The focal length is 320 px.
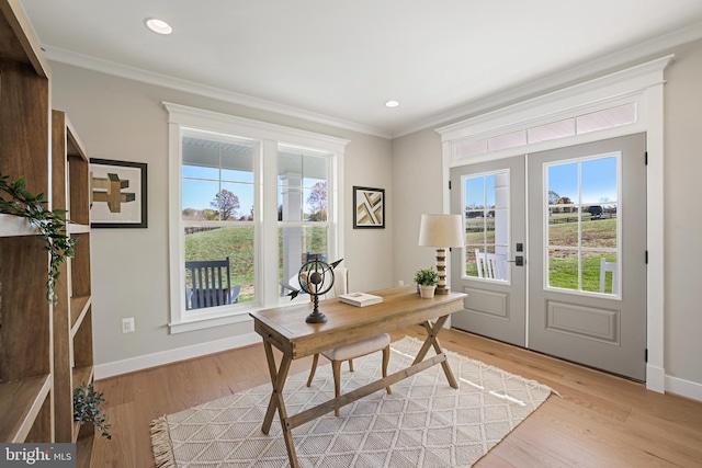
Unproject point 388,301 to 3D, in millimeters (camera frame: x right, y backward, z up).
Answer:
(272, -2283, -488)

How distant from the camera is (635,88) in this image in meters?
2.52

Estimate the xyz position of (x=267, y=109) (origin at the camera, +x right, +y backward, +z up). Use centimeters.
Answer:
(-93, -353, 139)

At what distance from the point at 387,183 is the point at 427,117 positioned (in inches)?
41.4

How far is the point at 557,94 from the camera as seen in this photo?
2.95 metres

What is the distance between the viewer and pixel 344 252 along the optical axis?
4176mm

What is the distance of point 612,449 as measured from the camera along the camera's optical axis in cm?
182

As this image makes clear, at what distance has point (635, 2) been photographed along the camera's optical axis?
1990 millimetres

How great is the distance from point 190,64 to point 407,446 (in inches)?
129

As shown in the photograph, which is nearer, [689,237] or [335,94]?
[689,237]

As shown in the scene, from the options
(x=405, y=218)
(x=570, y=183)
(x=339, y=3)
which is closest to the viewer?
(x=339, y=3)

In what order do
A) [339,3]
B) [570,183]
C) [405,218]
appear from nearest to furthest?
[339,3] → [570,183] → [405,218]

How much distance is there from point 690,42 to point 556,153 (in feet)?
3.52

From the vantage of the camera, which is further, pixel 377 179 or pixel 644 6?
pixel 377 179

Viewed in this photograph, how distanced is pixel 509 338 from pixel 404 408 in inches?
69.0

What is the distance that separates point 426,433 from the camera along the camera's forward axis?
1963mm

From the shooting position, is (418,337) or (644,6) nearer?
(644,6)

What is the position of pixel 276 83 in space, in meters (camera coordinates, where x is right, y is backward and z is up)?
(-0.71, -3.06, 1.45)

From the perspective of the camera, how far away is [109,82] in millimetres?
2697

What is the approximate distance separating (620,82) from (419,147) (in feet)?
6.93

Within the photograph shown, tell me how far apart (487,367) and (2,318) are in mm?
3085

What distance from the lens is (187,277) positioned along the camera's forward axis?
3.19 meters

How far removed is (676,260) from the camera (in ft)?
7.79
